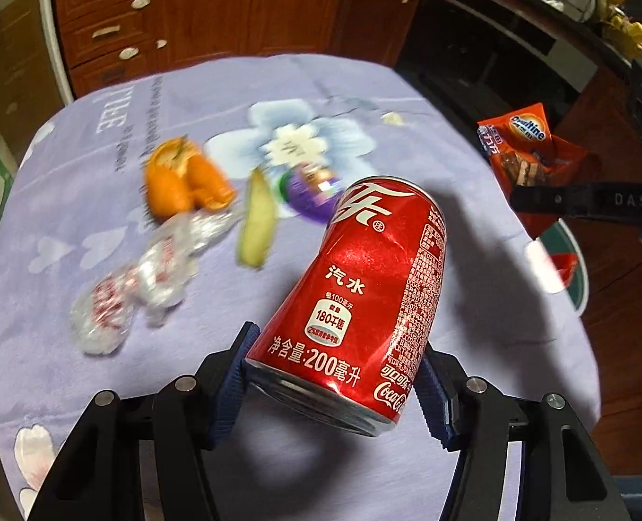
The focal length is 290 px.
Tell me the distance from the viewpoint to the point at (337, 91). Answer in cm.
Roughly 33.2 centimetres

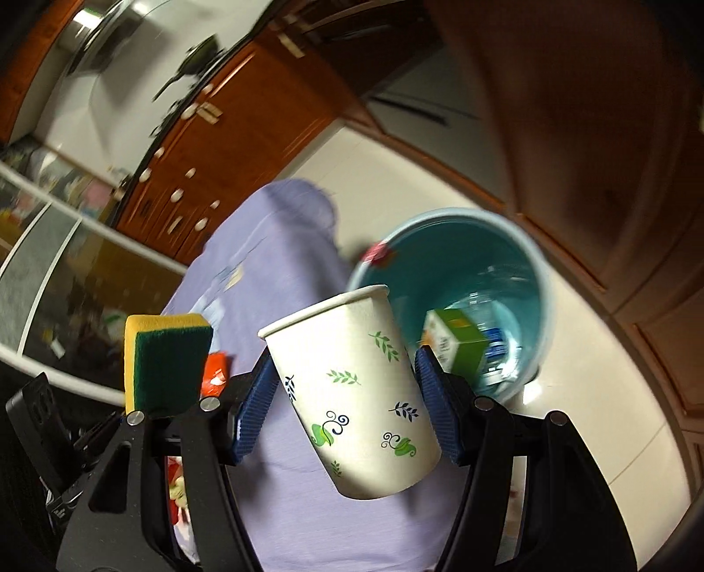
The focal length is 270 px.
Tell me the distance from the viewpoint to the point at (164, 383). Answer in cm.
Roughly 16.1 centimetres

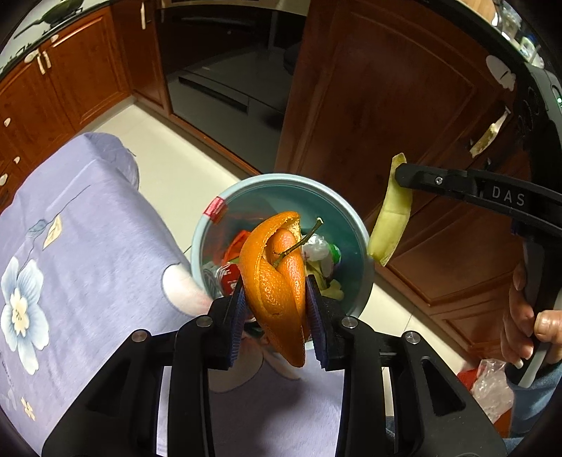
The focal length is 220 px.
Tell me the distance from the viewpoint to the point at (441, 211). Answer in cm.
Roughly 34.3 centimetres

